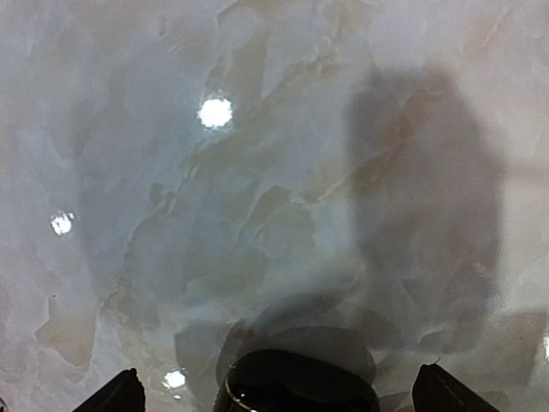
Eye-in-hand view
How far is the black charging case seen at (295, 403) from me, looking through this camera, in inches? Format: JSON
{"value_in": 3.6}
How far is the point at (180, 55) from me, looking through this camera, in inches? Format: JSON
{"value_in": 3.7}
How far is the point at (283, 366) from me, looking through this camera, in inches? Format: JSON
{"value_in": 3.8}
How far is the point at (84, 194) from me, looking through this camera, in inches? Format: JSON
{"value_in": 4.2}
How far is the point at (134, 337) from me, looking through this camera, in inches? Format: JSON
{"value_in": 4.6}
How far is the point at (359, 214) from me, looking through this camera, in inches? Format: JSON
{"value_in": 3.9}
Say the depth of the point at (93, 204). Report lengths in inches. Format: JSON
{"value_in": 4.2}
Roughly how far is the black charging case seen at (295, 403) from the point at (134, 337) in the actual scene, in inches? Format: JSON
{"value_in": 2.6}
